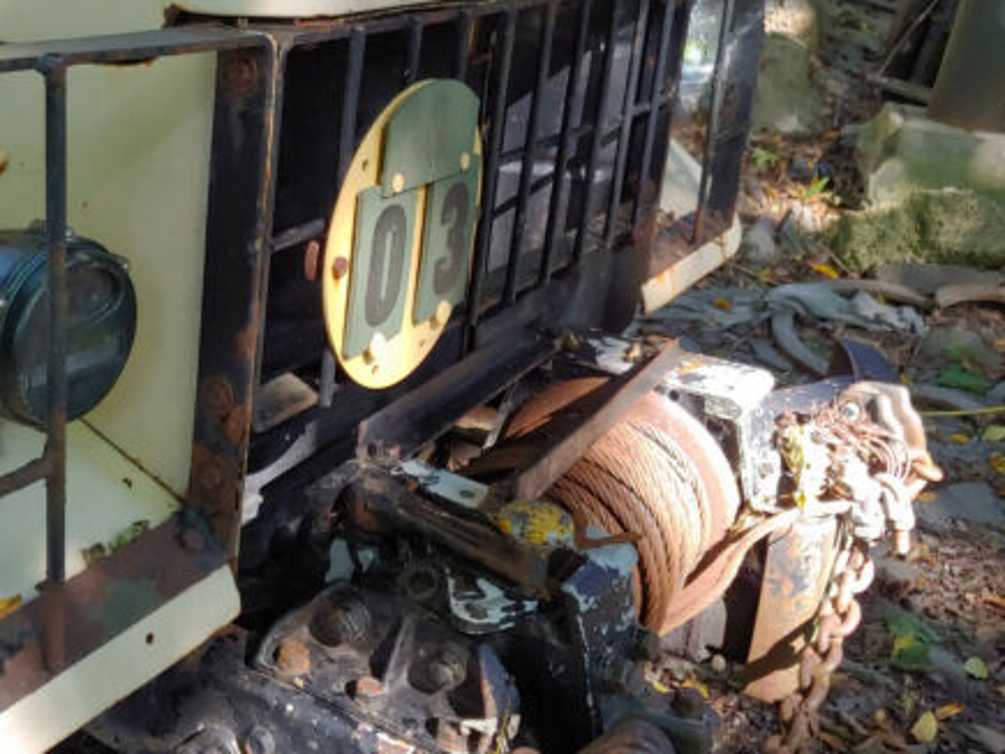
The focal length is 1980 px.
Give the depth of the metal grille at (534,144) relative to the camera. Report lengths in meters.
1.49 meters
